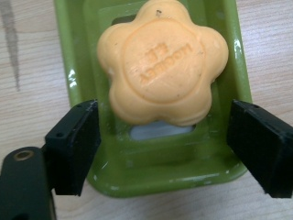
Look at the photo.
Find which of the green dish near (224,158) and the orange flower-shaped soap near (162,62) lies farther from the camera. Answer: the green dish
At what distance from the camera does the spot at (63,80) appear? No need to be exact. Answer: 14 centimetres
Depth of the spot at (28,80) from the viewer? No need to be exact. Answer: 14 centimetres
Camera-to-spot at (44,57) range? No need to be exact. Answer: 14 centimetres
